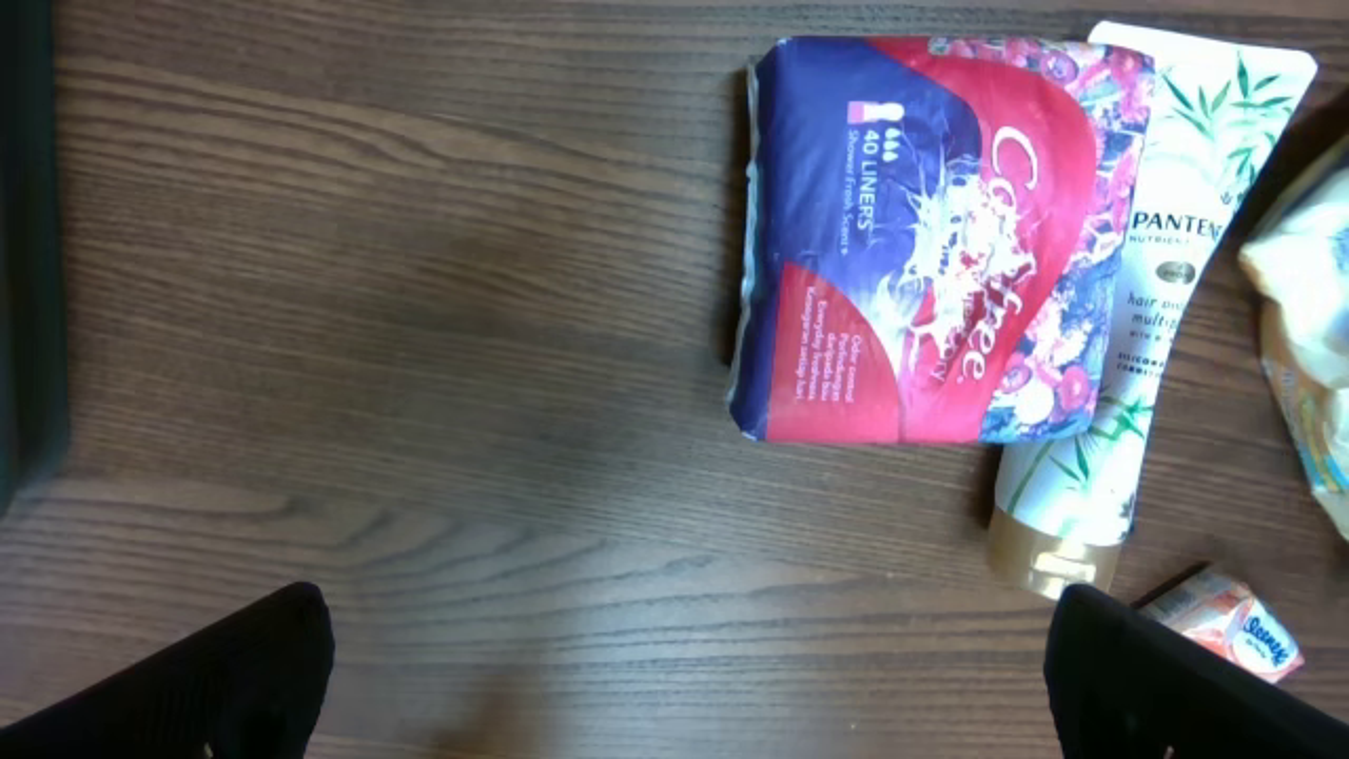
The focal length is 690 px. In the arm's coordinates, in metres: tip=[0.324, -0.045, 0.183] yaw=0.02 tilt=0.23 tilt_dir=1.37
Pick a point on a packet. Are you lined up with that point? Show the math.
Packet: pixel (949, 146)
Spot straight below the gripper: (650, 354)
Offset right in the picture ≈ 0.091 m
Offset up in the picture ≈ 0.077 m
Picture right, in the arm's axes = (cos(yaw), sin(yaw)) = (cos(0.02), sin(0.02)) = (1.000, 0.020)
Picture up, in the arm's axes = (-sin(yaw), cos(yaw)) = (-0.020, 1.000)
Move = offset right × picture right + offset up × picture up = 0.091 × (1.000, 0.020) + 0.077 × (-0.020, 1.000) = (0.089, 0.079) m
Target = tip + move = (0.324, -0.045) + (0.089, 0.079) = (0.413, 0.034) m
Distance to move = √(0.089² + 0.079²) = 0.119 m
Lined up (within 0.02 m)? 0.119 ≥ 0.02, so no
